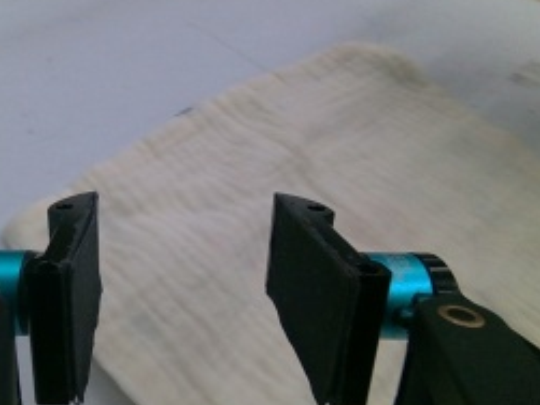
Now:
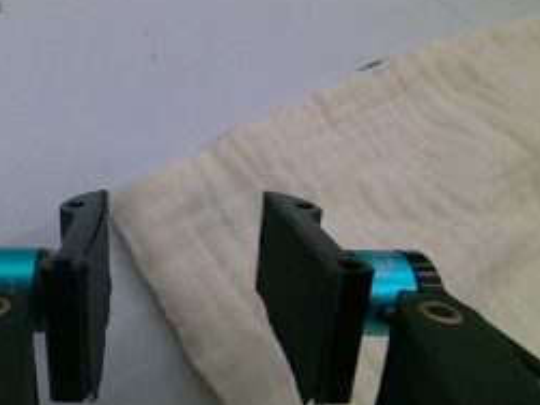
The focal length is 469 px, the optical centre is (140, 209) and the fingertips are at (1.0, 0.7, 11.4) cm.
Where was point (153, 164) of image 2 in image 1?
[32, 201]
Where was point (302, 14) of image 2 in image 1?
[136, 82]
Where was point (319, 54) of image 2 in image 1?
[147, 109]
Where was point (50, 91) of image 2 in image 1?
out of view
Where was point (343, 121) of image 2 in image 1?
[164, 153]
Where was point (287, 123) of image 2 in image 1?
[123, 161]
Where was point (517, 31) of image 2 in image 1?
[295, 70]
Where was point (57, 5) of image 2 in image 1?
out of view
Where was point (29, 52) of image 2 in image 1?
out of view
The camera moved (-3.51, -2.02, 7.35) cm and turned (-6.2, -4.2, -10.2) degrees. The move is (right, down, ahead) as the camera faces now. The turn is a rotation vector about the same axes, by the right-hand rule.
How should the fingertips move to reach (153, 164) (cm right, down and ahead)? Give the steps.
Same point in image 1: (32, 201)
Lens distortion: small
Without the rotation = (32, 201) rotated by (6.2, 4.2, 10.2) degrees = (74, 135)
Disparity in x = 74 − 153 = -79 px
Pixels from centre = 74 − 140 = -66 px
Depth = (focal length × move right − pixels from centre × move ahead) ÷ disparity = (469 × (-3.51) − (-66) × 7.35) ÷ (-79) = (-1646.19 − (-485.1)) ÷ (-79) = -1161.09 ÷ (-79) = 14.7 cm
Right of the camera = (x − centre x) × depth ÷ focal length = (153 − 140) × 14.7 ÷ 469 = 0.4 cm
Down from the camera = (y − centre y) × depth ÷ focal length = (164 − 209) × 14.7 ÷ 469 = -1.4 cm
From the fingertips = (right, down, depth) − fingertips = (0.4, -1.4, 14.7) − (1.0, 0.7, 11.4) = (-0.6, -2.1, 3.3) cm
Between the fingers? no
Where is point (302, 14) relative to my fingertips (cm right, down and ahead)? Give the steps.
Same point in image 1: (136, 82)
Lens distortion: small
Without the rotation = (136, 82) rotated by (6.2, 4.2, 10.2) degrees = (199, 30)
Disparity in x = 199 − 302 = -103 px
Pixels from centre = 199 − 140 = 59 px
Depth = (focal length × move right − pixels from centre × move ahead) ÷ disparity = (469 × (-3.51) − 59 × 7.35) ÷ (-103) = (-1646.19 − 433.65) ÷ (-103) = -2079.84 ÷ (-103) = 20.2 cm
Right of the camera = (x − centre x) × depth ÷ focal length = (302 − 140) × 20.2 ÷ 469 = 7.0 cm
Down from the camera = (y − centre y) × depth ÷ focal length = (14 − 209) × 20.2 ÷ 469 = -8.4 cm
From the fingertips = (right, down, depth) − fingertips = (7.0, -8.4, 20.2) − (1.0, 0.7, 11.4) = (6.0, -9.1, 8.8) cm
Between the fingers? no
